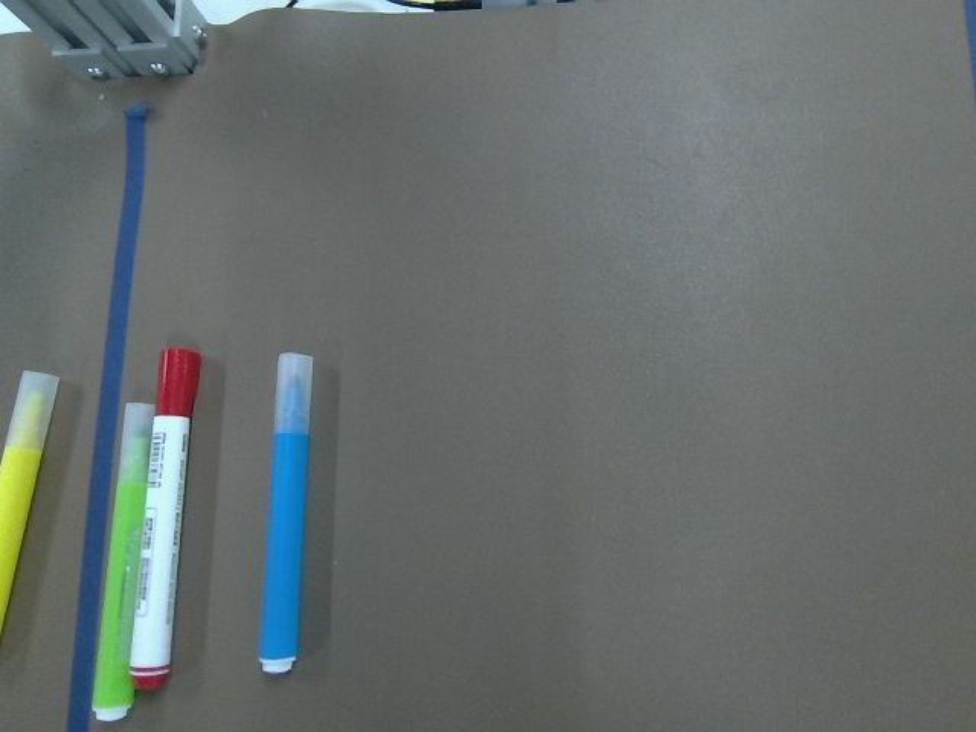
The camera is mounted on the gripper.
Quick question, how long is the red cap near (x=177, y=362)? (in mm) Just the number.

30

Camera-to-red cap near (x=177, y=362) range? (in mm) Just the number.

319

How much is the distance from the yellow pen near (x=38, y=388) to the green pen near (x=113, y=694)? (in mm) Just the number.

144

